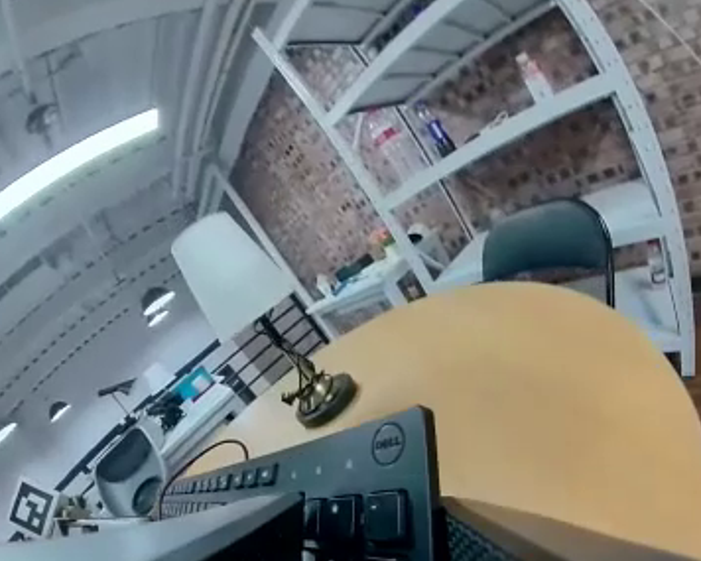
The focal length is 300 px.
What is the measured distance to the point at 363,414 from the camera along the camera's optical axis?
0.43 m

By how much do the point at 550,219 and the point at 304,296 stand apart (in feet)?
9.21

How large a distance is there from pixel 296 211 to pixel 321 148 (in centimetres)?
75.7

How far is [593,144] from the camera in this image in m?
1.08

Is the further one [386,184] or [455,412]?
[386,184]

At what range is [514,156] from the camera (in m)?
1.37

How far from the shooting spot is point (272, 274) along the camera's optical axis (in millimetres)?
478

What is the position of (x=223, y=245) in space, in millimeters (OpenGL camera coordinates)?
(-194, 59, -452)

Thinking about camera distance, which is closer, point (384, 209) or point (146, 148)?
point (384, 209)

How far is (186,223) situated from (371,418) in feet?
16.00

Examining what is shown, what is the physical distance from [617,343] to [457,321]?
29.3 centimetres

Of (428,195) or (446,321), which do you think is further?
(428,195)

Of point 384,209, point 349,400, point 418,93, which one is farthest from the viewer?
point 418,93

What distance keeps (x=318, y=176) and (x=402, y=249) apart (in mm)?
1361

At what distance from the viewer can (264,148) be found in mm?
2645

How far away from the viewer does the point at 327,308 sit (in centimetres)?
181.9

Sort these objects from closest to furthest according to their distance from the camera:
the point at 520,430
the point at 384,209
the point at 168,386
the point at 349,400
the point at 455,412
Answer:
the point at 520,430 → the point at 455,412 → the point at 349,400 → the point at 384,209 → the point at 168,386

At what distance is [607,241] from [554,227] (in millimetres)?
146

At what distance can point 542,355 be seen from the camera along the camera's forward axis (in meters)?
0.30

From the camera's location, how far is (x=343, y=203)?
238.5 cm

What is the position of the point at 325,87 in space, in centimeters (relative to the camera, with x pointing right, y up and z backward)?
(-17.2, 128.9, -190.1)

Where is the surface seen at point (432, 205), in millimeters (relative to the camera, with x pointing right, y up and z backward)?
(502, 479, -1849)

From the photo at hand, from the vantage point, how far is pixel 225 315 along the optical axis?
44.4 cm
